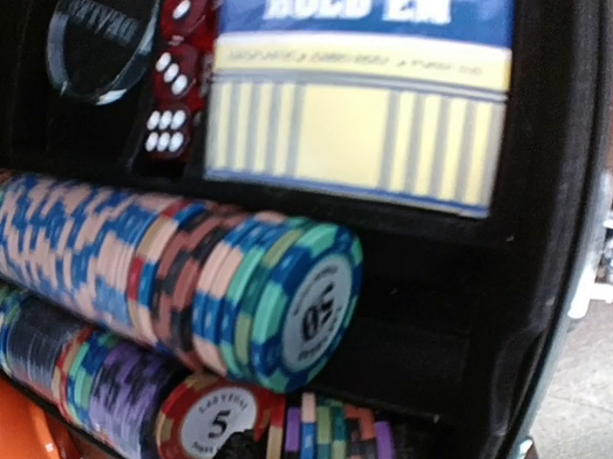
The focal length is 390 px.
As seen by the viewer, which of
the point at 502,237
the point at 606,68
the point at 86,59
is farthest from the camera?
the point at 86,59

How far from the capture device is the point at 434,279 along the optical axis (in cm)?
9.5

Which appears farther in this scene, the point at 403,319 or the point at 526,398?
the point at 403,319

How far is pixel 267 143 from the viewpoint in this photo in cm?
8.5

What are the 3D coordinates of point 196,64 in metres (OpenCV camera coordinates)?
(-0.029, -0.044, 0.096)

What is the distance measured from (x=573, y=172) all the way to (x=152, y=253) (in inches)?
3.20

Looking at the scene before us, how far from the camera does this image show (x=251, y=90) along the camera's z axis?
0.084 meters

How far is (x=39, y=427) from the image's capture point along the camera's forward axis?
0.150 metres

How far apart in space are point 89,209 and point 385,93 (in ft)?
0.251

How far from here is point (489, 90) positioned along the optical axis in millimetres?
67

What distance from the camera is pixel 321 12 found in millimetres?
75

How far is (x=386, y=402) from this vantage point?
0.287 ft

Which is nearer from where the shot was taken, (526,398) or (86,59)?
(526,398)

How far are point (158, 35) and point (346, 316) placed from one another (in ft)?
0.312

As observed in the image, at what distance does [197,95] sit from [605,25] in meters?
0.094

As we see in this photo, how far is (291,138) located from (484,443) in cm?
7.4

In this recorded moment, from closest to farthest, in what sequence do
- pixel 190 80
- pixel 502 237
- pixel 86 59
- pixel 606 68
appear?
pixel 606 68 → pixel 502 237 → pixel 190 80 → pixel 86 59

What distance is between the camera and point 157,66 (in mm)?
99

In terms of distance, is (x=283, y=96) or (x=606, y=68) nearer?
(x=606, y=68)

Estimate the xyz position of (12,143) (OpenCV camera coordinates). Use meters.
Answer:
(-0.117, -0.036, 0.125)

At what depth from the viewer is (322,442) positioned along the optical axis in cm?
7.6

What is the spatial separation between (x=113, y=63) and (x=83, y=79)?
0.67 inches

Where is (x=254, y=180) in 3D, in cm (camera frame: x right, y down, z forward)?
(-1.2, -1.1, 8.9)
